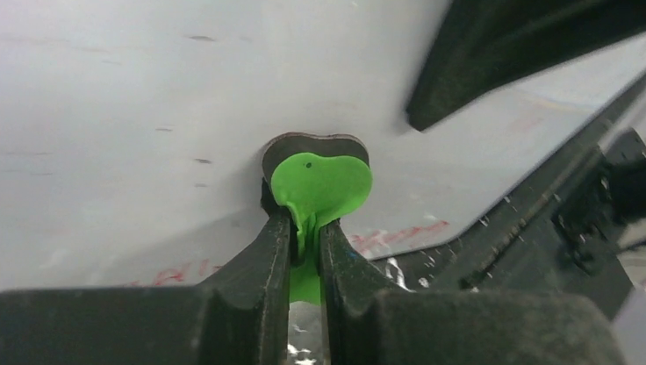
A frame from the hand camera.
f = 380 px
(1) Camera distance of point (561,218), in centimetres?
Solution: Approx. 37.8 centimetres
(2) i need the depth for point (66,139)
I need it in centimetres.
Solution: Approx. 10.3 centimetres
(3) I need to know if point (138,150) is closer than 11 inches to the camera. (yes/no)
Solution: Yes
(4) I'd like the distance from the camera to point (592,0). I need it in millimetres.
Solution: Approx. 102 millimetres
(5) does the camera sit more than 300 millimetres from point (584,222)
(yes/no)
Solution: Yes
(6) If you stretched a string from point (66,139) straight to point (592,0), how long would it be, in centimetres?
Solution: Approx. 14.9 centimetres
